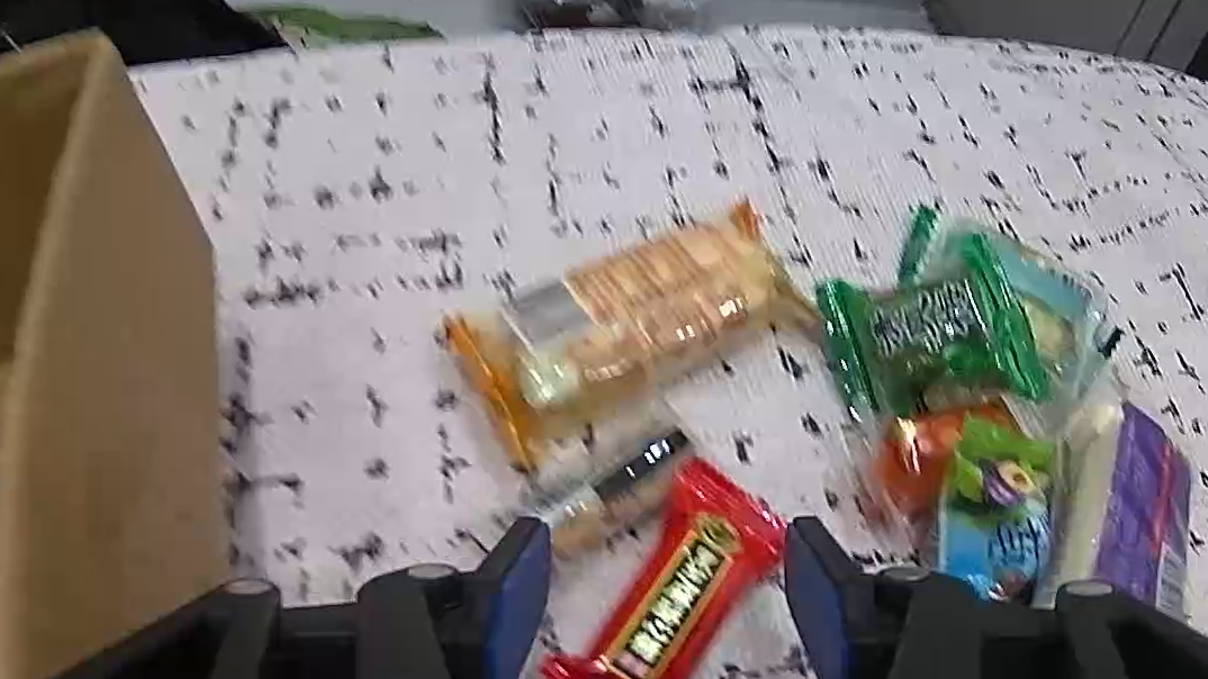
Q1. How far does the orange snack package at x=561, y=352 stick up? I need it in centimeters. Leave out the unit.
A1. 2

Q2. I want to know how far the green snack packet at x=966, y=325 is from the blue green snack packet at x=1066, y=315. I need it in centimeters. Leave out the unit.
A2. 6

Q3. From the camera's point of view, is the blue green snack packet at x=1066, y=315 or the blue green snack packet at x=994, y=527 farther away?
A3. blue green snack packet at x=1066, y=315

